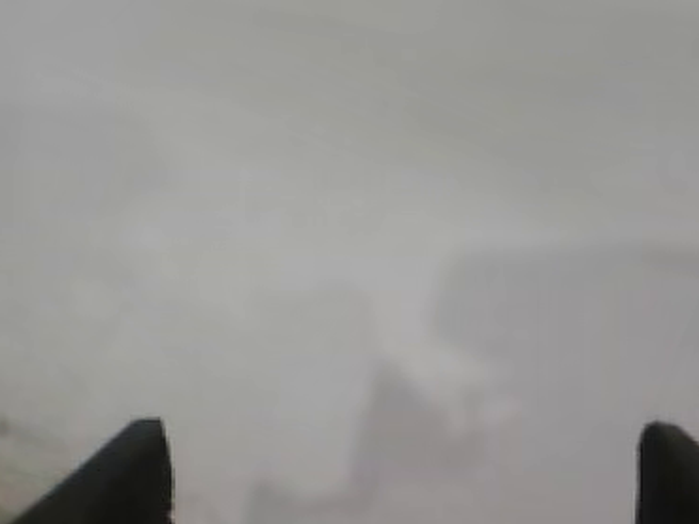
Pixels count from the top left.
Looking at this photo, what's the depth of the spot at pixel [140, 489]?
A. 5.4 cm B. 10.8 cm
B.
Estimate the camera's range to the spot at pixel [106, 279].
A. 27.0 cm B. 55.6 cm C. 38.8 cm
A.
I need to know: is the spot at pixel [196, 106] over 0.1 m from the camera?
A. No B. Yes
B.
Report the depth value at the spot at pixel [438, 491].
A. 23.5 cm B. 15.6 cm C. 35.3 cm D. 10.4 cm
A.
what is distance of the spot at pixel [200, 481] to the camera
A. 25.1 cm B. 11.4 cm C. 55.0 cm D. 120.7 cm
A.
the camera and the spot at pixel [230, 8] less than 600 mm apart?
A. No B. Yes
B.
